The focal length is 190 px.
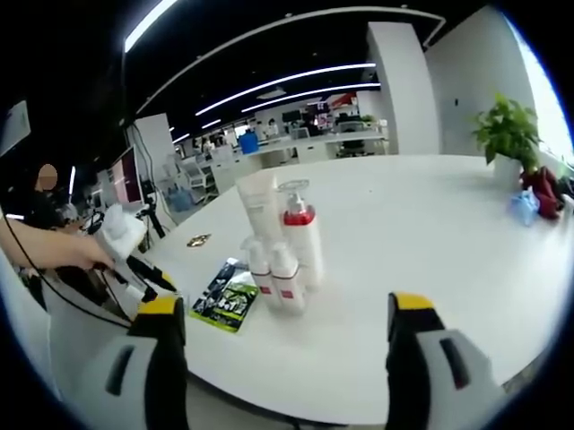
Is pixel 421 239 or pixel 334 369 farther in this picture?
pixel 421 239

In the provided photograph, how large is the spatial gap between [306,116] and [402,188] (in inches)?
184.40

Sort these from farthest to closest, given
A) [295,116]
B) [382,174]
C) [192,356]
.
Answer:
1. [295,116]
2. [382,174]
3. [192,356]

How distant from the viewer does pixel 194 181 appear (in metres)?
3.354

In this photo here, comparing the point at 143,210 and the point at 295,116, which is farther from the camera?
the point at 295,116

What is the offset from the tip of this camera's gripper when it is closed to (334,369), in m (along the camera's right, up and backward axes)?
(0.045, -0.121, -0.024)

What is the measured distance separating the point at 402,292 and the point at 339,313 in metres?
0.100

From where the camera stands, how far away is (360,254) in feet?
1.055

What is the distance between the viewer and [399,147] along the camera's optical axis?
2.162 metres

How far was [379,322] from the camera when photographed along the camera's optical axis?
7.55 inches

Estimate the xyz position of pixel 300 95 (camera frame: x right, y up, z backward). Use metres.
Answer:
(0.466, 3.567, -4.828)

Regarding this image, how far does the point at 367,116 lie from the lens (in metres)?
3.997

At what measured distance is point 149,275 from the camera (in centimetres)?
27.4

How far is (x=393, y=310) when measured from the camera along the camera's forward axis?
79 millimetres

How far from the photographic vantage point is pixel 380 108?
4415 millimetres

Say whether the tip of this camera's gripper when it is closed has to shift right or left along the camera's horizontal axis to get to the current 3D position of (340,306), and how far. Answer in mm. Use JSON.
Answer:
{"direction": "right", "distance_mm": 67}

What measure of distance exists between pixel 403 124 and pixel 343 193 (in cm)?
229.0

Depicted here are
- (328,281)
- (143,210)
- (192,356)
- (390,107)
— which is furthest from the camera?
(390,107)

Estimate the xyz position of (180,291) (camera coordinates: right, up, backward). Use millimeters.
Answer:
(-219, -163, -325)

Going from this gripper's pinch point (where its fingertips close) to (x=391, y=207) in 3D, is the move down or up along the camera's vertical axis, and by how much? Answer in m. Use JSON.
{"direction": "up", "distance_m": 0.073}

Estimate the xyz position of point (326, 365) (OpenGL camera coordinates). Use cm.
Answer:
(4.8, -17.4, -16.0)

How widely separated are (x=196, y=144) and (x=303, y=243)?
587.8 cm

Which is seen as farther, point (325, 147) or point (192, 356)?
point (325, 147)

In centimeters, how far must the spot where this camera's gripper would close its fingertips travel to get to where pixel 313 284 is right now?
16.2

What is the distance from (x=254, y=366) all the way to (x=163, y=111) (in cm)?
554.7

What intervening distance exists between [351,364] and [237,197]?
0.778m

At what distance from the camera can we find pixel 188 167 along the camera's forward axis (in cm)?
329.8
